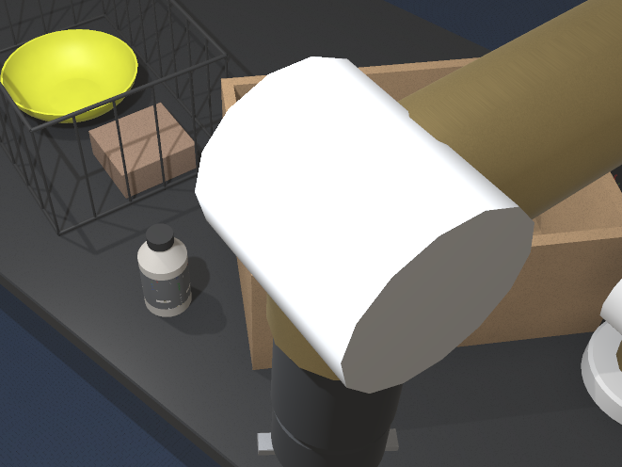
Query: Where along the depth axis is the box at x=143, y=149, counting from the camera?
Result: 113.6 cm
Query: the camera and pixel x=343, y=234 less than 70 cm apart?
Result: yes
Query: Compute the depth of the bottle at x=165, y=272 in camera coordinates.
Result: 95.5 cm
